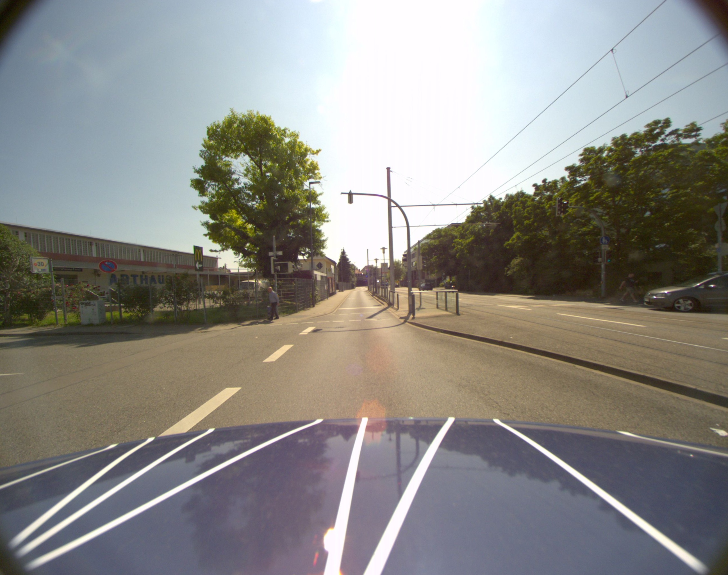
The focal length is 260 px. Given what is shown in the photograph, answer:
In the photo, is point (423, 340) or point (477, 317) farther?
point (477, 317)

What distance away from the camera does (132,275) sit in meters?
35.4

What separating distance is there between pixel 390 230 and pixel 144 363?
52.9 ft

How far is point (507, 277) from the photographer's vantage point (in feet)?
111

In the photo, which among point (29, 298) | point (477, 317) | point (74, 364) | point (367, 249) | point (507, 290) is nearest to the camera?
point (74, 364)

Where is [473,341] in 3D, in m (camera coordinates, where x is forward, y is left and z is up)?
(6.73, -2.84, -1.35)

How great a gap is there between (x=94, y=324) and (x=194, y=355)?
891 centimetres

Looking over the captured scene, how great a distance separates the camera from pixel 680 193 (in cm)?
1749

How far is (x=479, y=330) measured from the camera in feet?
26.3

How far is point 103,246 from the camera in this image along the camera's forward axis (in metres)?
31.8

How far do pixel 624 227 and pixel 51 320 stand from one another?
36.7 meters

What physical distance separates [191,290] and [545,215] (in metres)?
28.2

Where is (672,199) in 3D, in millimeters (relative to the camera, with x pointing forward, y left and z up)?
(17815, -21388, 6343)

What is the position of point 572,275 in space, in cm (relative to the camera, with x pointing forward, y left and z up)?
(2018, -1636, 118)

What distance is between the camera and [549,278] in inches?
884

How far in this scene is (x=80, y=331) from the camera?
35.5 feet

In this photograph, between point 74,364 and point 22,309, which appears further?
point 22,309

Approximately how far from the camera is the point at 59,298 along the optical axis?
42.2ft

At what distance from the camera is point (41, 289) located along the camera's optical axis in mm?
13831

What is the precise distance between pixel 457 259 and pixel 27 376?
42.4m

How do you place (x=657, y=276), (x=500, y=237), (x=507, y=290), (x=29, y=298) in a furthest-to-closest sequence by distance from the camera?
(x=507, y=290), (x=500, y=237), (x=657, y=276), (x=29, y=298)

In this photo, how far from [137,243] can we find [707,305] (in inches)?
2075

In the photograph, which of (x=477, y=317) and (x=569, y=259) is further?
(x=569, y=259)
